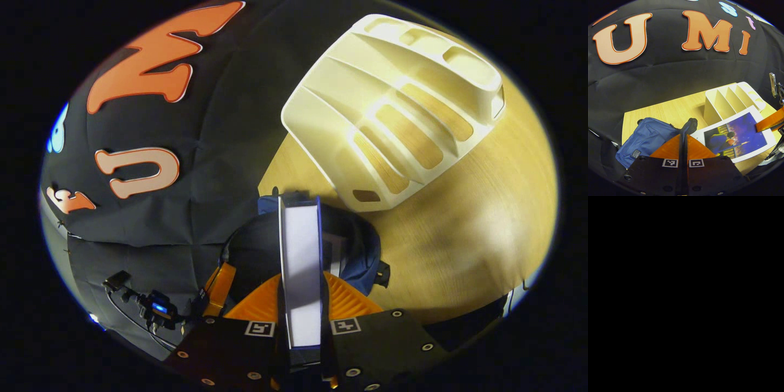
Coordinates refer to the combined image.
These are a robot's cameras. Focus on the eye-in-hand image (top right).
Prompt: How far away does the surface at (619,140) sit from the point where this was shot? [centimeters]
Response: 57.8 centimeters.

Prompt: Estimate depth: the surface at (663,41). [centimeters]
Response: 32.6 centimeters.

Prompt: Compare the depth of the surface at (705,45) and the wooden table located at (670,111). Which is farther?
Response: The wooden table located at (670,111).

Prompt: quick check: the surface at (668,155) or the surface at (640,116) closer to cam?
Response: The surface at (668,155).

Prompt: Please report the distance between the lens and the surface at (672,81). [centimeters]
Response: 54.5 centimeters.

